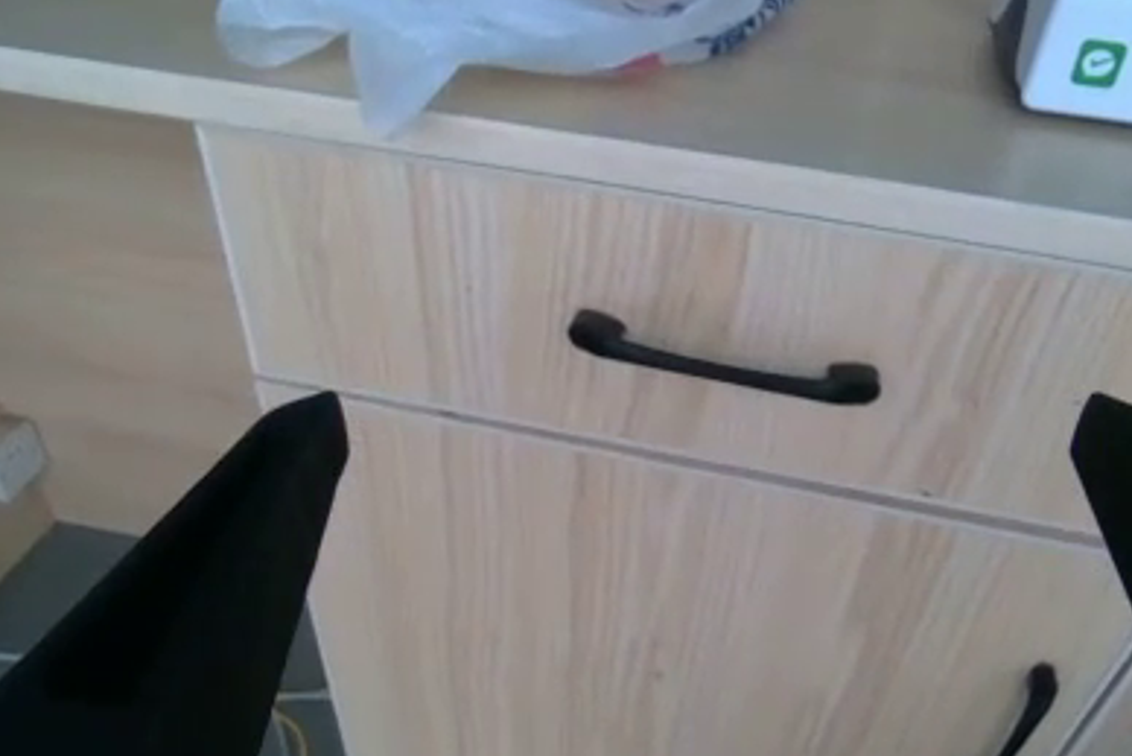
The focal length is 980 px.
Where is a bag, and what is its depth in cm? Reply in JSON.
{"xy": [444, 4], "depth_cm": 34.8}
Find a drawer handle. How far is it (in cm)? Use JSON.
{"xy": [844, 386], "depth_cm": 40.2}
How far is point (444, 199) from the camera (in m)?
0.394
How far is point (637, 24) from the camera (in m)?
0.376
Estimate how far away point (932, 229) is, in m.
0.359
